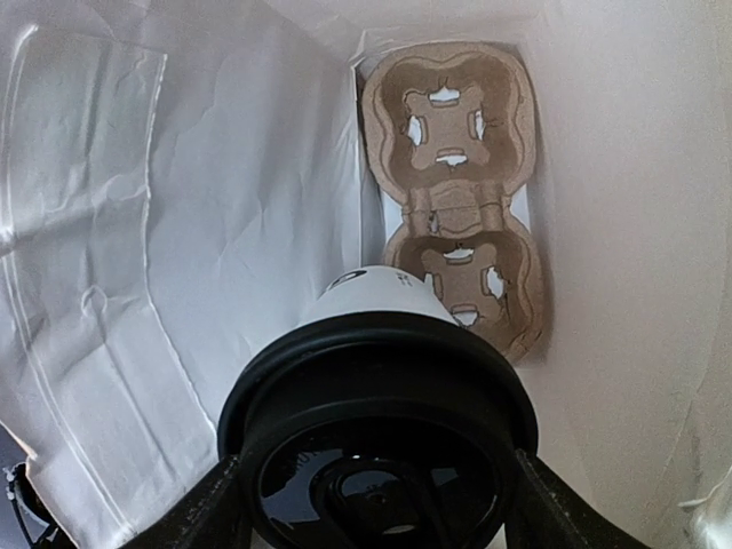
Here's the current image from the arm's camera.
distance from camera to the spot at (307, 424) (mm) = 73
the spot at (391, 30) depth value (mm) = 266
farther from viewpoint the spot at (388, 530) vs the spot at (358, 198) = spot at (358, 198)
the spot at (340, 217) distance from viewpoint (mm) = 292
